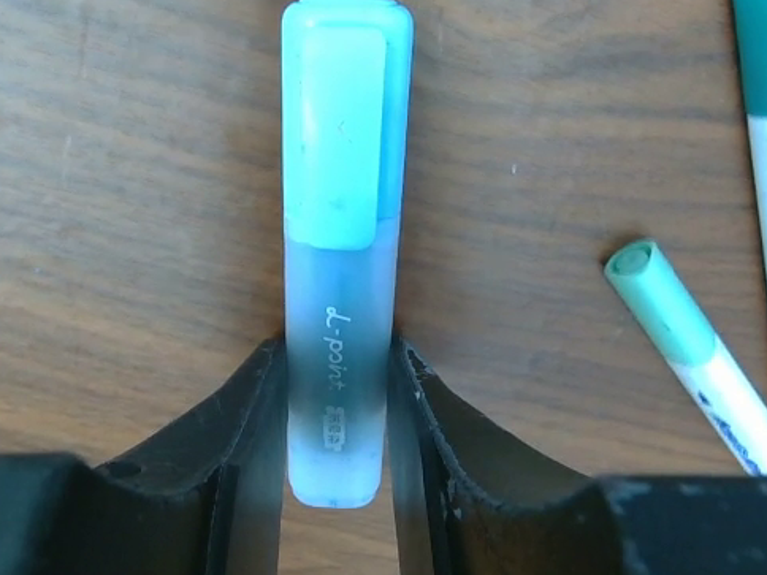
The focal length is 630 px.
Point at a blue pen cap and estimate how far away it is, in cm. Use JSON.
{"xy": [347, 41], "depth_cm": 10.6}
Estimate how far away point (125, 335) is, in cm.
14.9
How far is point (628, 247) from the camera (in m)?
0.14
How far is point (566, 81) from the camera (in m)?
0.12
